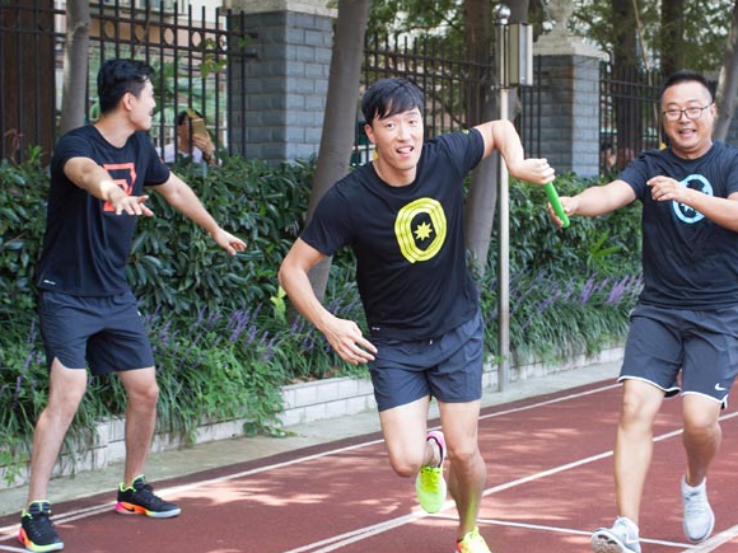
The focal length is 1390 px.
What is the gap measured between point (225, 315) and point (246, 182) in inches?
39.9

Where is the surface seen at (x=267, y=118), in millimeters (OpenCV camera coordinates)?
(-820, -1281, 11317)

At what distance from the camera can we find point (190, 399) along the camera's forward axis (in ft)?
28.4

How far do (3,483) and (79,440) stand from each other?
0.53m

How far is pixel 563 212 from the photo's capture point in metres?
5.51

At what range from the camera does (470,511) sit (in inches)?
226

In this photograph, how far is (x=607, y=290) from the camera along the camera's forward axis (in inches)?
537

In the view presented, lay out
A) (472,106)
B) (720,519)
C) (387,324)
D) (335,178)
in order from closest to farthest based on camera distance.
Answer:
1. (387,324)
2. (720,519)
3. (335,178)
4. (472,106)

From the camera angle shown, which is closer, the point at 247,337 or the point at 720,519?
the point at 720,519

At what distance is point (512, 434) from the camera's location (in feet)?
30.3

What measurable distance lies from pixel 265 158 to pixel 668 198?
625 centimetres

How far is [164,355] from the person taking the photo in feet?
28.5

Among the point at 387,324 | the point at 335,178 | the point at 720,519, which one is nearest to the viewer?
the point at 387,324

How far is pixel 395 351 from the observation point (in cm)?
557

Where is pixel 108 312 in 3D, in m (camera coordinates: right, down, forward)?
(-1.21, 0.17, 6.53)

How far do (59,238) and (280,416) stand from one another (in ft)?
10.5

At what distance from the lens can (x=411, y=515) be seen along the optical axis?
686 cm

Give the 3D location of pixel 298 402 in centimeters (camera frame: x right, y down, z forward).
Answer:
(-48, 86, 951)

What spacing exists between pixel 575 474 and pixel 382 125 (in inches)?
127

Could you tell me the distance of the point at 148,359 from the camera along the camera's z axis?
6755 mm

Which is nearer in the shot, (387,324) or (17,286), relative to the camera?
(387,324)

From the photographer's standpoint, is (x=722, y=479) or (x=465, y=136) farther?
(x=722, y=479)

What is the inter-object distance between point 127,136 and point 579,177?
30.3 ft
